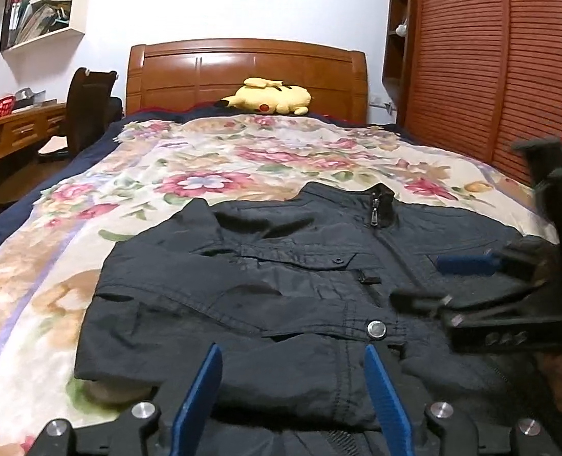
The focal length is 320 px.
### Please identify which of the point at (181, 402) and the point at (316, 74) is nearest the camera.
The point at (181, 402)

### I want to know how far the point at (48, 348) is from the camera.
0.22 m

### Distance from camera: which is greater, the point at (283, 328) or the point at (206, 71)?
The point at (206, 71)

### At what distance from the camera does the point at (228, 100) appear?
1.49 m

